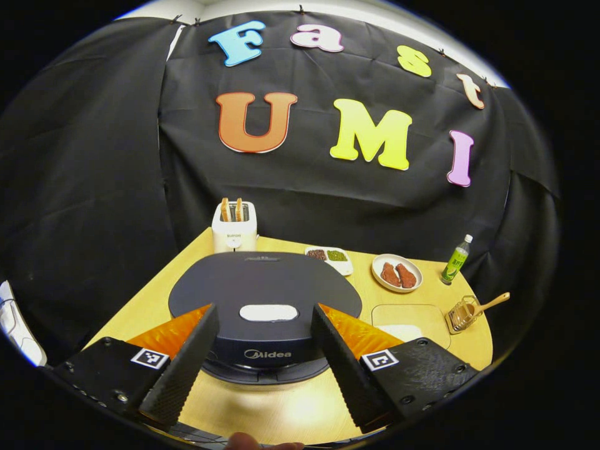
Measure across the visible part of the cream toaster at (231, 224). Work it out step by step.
Real size ≈ 11.2 cm
Edge pixels: (211, 226), (256, 223)
Size in the image = √((256 - 211)² + (226 - 223)²) = 45 px
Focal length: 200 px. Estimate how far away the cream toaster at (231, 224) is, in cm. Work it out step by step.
Distance from the camera = focal length × real size / size in the image = 200 × 11.2 / 45 = 49.8 cm
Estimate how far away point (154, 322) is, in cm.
33.5
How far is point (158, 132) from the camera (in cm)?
65.4
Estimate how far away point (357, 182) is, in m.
0.683
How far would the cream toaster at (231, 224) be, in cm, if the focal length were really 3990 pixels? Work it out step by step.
Distance from the camera = focal length × real size / size in the image = 3990 × 11.2 / 45 = 993.1 cm
